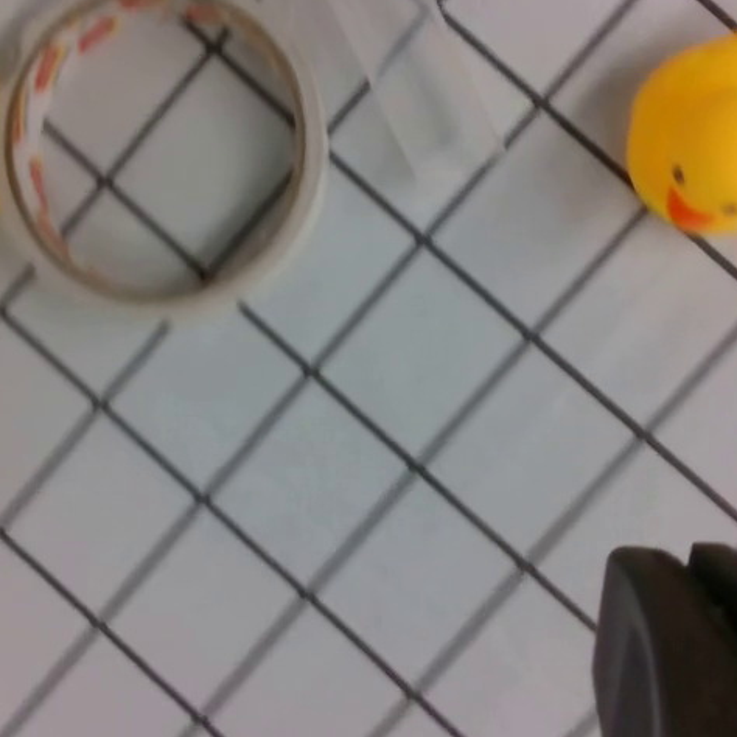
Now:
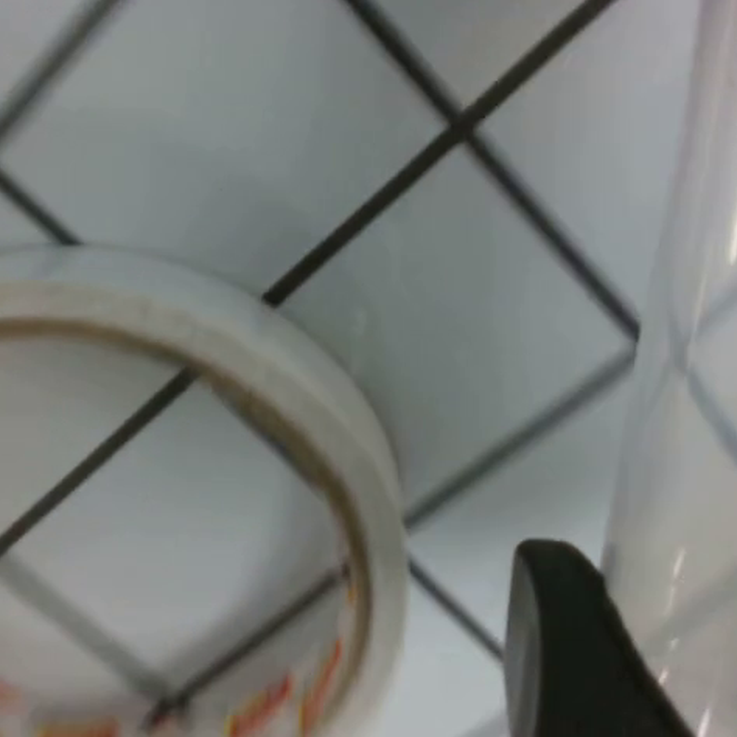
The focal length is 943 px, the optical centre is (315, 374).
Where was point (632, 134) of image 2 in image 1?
out of view
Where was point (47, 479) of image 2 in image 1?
[136, 128]
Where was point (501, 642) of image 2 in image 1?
[393, 203]
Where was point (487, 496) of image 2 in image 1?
[372, 106]
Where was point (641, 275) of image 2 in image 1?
out of view
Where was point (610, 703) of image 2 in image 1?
on the gripper
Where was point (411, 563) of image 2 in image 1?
[336, 157]
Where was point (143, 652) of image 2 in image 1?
[191, 238]
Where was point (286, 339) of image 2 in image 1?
[255, 7]
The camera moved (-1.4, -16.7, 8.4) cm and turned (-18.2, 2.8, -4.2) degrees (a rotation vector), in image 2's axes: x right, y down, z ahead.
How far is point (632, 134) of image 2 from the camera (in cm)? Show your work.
Same point in image 1: out of view, so can't triangulate
Depth ≈ 11.6 cm
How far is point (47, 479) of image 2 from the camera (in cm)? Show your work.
Same point in image 1: (136, 128)
Lens distortion: small
Corrected for the turn = (136, 128) rotated by (18.2, -2.8, 4.2) degrees = (90, -257)
Shift in y = -257 − 479 = -736 px
Pixels from centre = -257 − 374 = -631 px
Depth = (focal length × move down − pixels from centre × move ahead) / shift = (943 × (-16.7) − (-631) × 8.4) / (-736) = (-15748.1 − (-5300.4)) / (-736) = -10447.7 / (-736) = 14.2 cm
